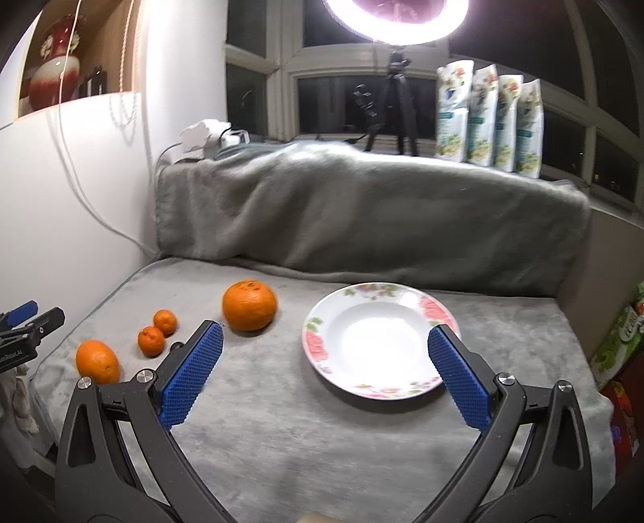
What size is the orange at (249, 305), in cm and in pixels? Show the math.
True size ≈ 7.2 cm
Endpoints: (221, 305), (277, 305)
Size in pixels = 277 - 221 = 56 px
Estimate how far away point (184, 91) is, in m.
0.451
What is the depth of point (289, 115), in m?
1.010
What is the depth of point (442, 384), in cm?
21.8
